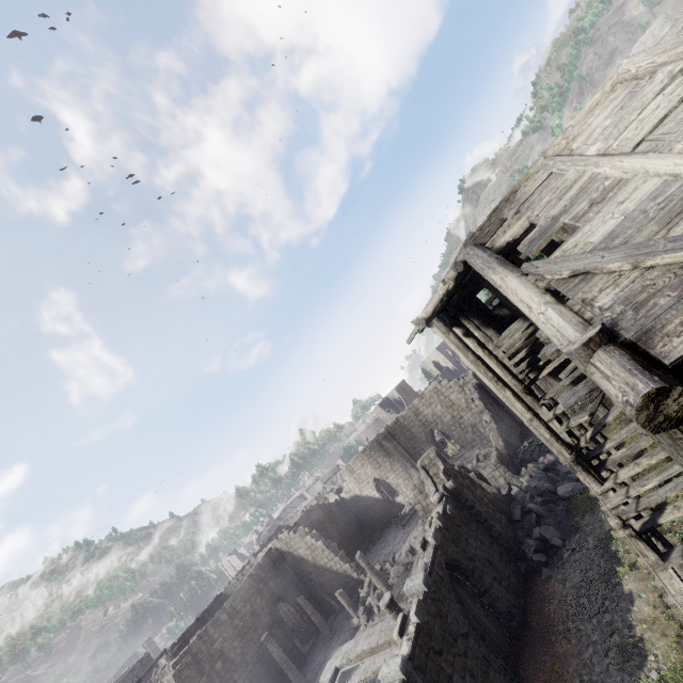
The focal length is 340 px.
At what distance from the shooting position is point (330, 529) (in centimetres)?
3359

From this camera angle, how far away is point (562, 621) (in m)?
10.7

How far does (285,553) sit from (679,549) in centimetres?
2761

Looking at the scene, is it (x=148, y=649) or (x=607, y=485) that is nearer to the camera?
(x=607, y=485)

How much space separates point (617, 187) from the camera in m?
5.73

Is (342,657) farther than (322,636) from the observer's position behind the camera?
No

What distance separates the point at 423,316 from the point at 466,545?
30.3 ft

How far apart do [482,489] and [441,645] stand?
8.55 metres

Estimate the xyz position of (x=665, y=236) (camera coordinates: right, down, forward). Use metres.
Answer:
(4.15, -1.35, 4.37)

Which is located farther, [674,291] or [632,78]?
[632,78]

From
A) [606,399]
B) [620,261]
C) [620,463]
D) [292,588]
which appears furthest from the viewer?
[292,588]

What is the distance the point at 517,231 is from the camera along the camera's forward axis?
40.8ft

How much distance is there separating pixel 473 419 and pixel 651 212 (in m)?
26.8

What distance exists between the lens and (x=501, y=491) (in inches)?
758

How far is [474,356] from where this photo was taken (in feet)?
31.6

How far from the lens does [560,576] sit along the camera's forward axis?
1219 centimetres

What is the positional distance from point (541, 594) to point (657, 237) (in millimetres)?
13440

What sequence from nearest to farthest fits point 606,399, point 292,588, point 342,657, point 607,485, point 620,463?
point 607,485
point 620,463
point 606,399
point 342,657
point 292,588

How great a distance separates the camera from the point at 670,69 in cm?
598

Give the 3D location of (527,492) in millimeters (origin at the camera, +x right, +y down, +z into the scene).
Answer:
(9407, 7628, 17250)

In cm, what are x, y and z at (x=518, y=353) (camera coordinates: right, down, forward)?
(687, 48, 1328)

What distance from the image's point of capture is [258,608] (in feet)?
82.3

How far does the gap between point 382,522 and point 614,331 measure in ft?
118
